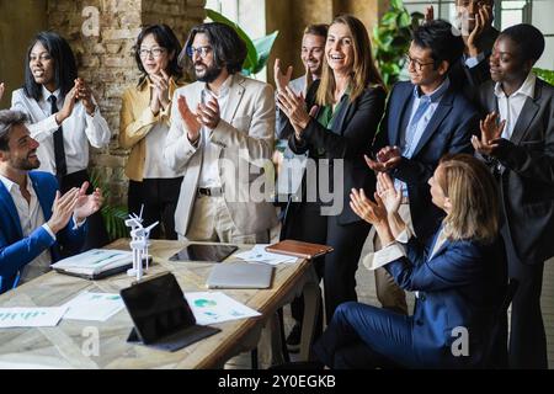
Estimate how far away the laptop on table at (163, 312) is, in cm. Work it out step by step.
Edges: (120, 292), (219, 331)
Real span across the line of sight ≈ 31.9 cm
Apparent span = sqrt((219 - 120)^2 + (331 - 292)^2) = 106 px
Focal length ≈ 690 px
Distance from the camera = focal length * real span / apparent span = 690 * 31.9 / 106 = 207.7 cm
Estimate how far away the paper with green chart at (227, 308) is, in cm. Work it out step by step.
Edges: (193, 315), (259, 311)
Real span across the line of sight ≈ 22.1 cm
Apparent span = sqrt((259 - 193)^2 + (315 - 311)^2) = 66 px
Distance from the camera = focal length * real span / apparent span = 690 * 22.1 / 66 = 231.0 cm
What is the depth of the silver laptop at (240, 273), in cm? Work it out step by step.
Edges: (208, 275), (274, 275)
Real span across the line of sight ≈ 25.3 cm
Apparent span = 274 - 208 = 66 px
Distance from the camera = focal length * real span / apparent span = 690 * 25.3 / 66 = 264.5 cm
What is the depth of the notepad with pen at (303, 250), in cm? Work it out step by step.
Edges: (269, 245), (327, 254)
Real span across the line of sight ≈ 26.3 cm
Apparent span = sqrt((327 - 269)^2 + (254 - 245)^2) = 59 px
Distance from the camera = focal length * real span / apparent span = 690 * 26.3 / 59 = 307.6 cm
